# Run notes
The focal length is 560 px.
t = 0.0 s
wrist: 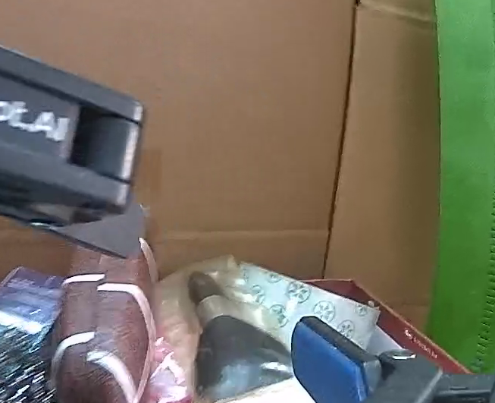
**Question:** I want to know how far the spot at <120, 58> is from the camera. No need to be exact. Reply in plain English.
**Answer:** 31 centimetres.

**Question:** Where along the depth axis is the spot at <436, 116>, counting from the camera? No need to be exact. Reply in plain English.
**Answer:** 40 centimetres.

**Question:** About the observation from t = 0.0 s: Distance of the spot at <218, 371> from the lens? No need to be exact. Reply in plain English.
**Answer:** Approximately 22 centimetres.

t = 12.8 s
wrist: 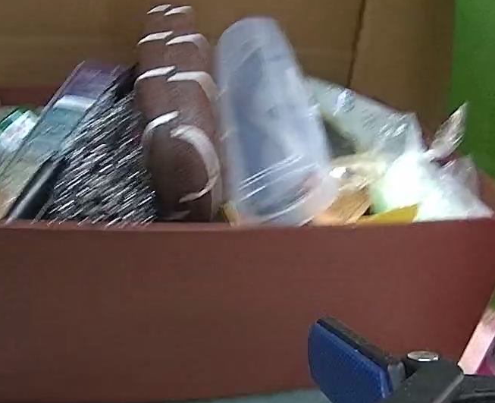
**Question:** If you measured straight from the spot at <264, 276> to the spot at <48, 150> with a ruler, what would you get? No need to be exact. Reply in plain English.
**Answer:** It's about 11 centimetres.

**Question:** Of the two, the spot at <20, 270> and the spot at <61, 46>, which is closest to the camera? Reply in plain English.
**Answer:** The spot at <20, 270> is closest.

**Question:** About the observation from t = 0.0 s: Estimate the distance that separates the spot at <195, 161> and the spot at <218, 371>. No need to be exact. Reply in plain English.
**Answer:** My estimate is 16 centimetres.

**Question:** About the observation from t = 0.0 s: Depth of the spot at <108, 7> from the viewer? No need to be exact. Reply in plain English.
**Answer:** Roughly 30 centimetres from the viewpoint.

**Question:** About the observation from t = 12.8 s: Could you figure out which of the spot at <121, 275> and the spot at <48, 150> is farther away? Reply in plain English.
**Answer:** The spot at <48, 150>, it's more distant.

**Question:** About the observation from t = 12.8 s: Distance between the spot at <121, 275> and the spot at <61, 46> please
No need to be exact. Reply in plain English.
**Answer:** The distance is about 19 centimetres.

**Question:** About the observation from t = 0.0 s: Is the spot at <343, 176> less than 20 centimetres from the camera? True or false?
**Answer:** false

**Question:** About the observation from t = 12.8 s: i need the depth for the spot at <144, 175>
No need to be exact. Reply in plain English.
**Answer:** The depth is 23 centimetres.

